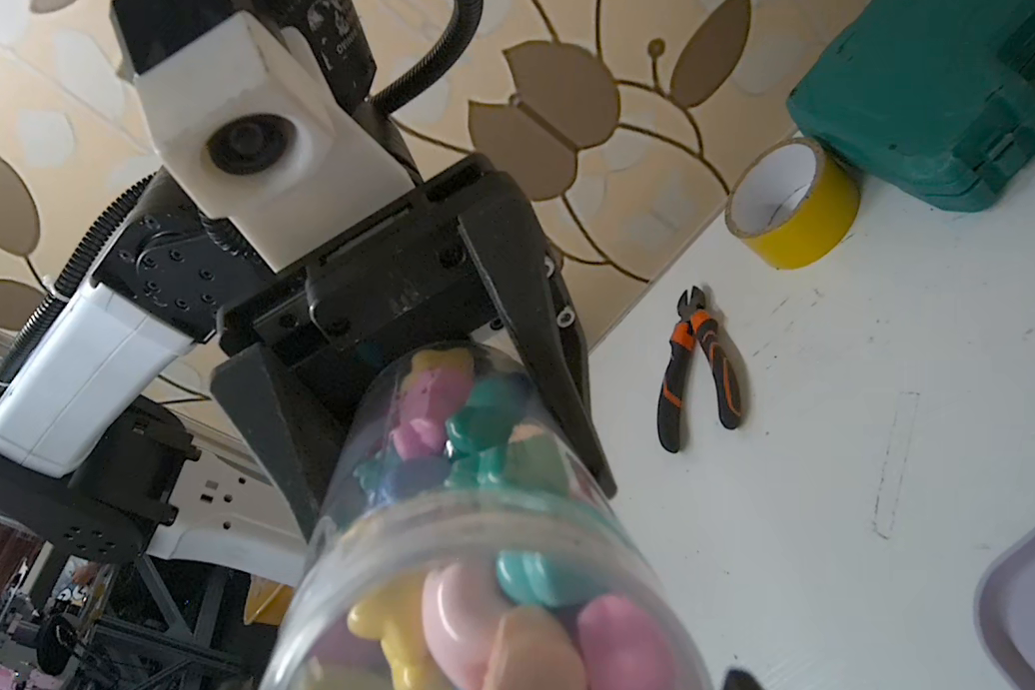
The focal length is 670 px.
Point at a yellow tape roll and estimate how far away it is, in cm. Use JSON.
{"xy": [797, 196], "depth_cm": 54.6}
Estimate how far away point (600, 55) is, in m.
0.637
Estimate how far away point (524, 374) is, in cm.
17.8
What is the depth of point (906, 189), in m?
0.459
